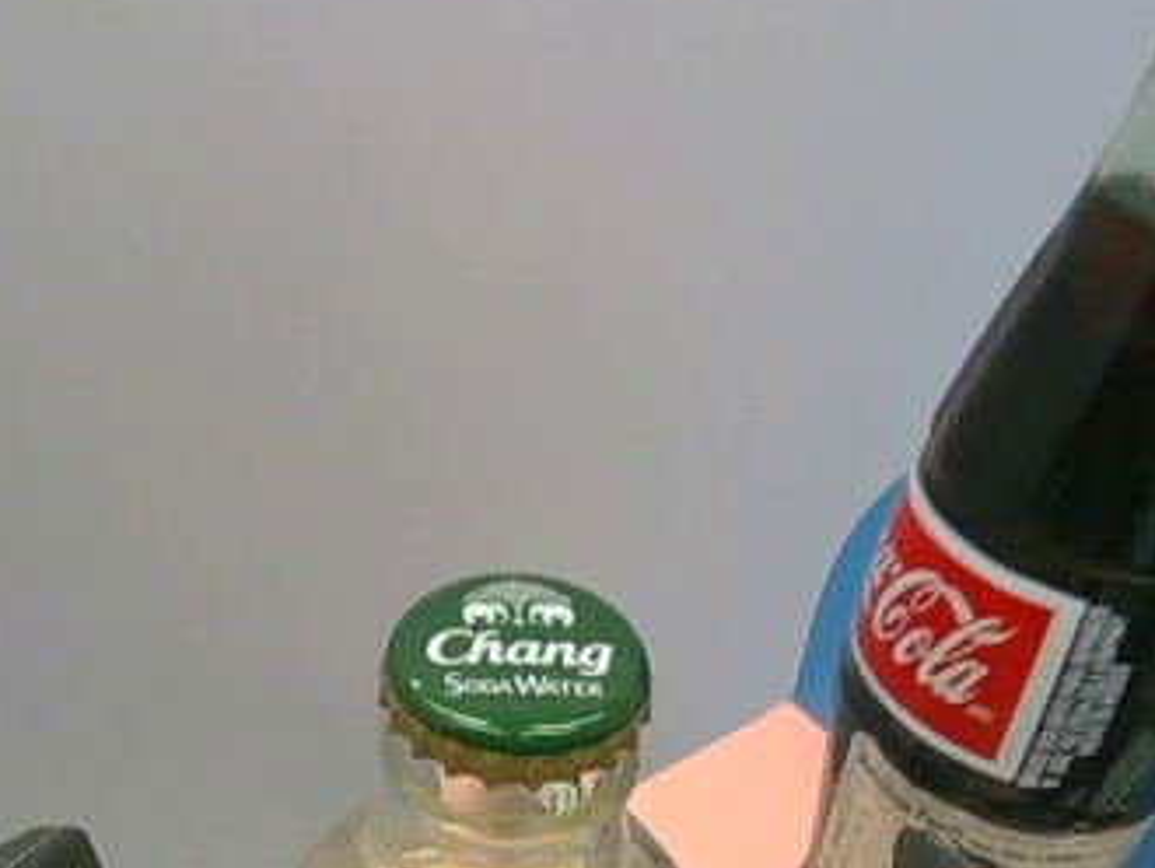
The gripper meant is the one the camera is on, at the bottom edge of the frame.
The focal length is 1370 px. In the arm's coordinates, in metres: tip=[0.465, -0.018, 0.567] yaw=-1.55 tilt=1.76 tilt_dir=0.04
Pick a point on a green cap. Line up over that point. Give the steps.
Green cap: at (516, 680)
Going straight down, the gripper lands at: (489, 855)
Error right in the picture ~ 0.001 m
Error up in the picture ~ 0.003 m
Picture right, in the arm's axes = (cos(yaw), sin(yaw)) = (cos(-1.55), sin(-1.55)) = (0.021, -1.000)
Picture up, in the arm's axes = (-sin(yaw), cos(yaw)) = (1.000, 0.021)
Move = error right * picture right + error up * picture up = 0.001 * (0.021, -1.000) + 0.003 * (1.000, 0.021) = (0.003, -0.001) m
New position = tip + move = (0.465, -0.018) + (0.003, -0.001) = (0.468, -0.019) m
Length of the move = sqrt(0.003**2 + (-0.001)**2) = 0.003 m
Already lined up (within 0.02 m)? 0.003 < 0.02, so yes
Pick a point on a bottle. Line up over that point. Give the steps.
Bottle: at (1083, 533)
Going straight down, the gripper lands at: (489, 855)
Error right in the picture ~ 0.081 m
Error up in the picture ~ 0.057 m
Picture right, in the arm's axes = (cos(yaw), sin(yaw)) = (cos(-1.55), sin(-1.55)) = (0.021, -1.000)
Picture up, in the arm's axes = (-sin(yaw), cos(yaw)) = (1.000, 0.021)
Move = error right * picture right + error up * picture up = 0.081 * (0.021, -1.000) + 0.057 * (1.000, 0.021) = (0.059, -0.080) m
New position = tip + move = (0.465, -0.018) + (0.059, -0.080) = (0.524, -0.098) m
Length of the move = sqrt(0.059**2 + (-0.080)**2) = 0.099 m
Already lined up (within 0.02 m)? 0.099 >= 0.02, so no
